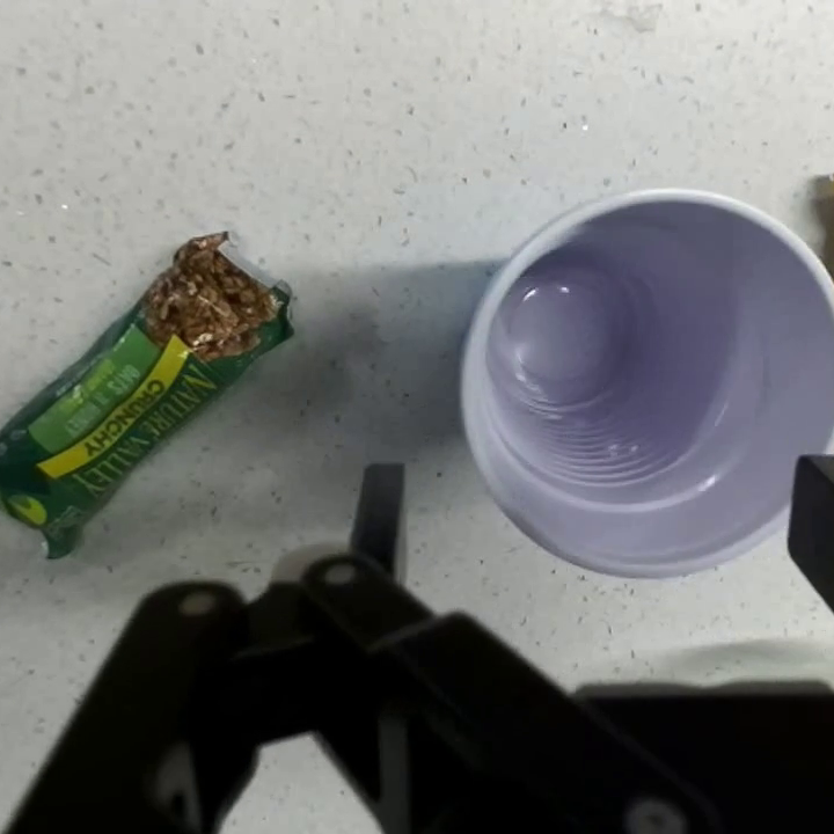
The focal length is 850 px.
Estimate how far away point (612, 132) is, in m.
0.301
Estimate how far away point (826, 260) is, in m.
0.326
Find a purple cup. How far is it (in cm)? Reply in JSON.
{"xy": [668, 360], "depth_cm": 28.7}
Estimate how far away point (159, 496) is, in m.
0.317
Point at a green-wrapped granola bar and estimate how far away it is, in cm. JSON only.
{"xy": [118, 405], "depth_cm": 28.0}
